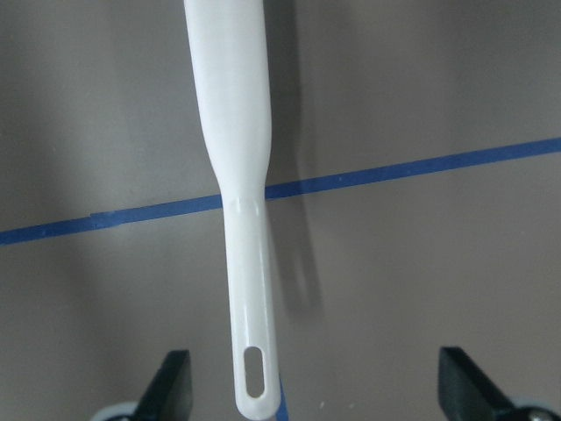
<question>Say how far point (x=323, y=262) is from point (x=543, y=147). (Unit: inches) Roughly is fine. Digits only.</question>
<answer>7</answer>
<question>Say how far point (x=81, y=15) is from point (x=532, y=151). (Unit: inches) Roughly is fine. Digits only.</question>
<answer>12</answer>
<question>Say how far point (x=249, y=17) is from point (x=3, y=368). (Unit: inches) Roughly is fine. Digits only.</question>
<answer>12</answer>
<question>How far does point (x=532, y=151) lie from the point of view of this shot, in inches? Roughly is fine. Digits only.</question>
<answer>11</answer>
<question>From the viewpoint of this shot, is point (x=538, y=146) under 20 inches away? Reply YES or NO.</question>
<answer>YES</answer>
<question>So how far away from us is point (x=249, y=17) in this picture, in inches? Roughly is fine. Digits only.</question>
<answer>8</answer>
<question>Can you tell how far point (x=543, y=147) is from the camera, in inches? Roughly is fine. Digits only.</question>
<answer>11</answer>
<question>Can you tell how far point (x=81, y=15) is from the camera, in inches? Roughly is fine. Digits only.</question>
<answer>10</answer>
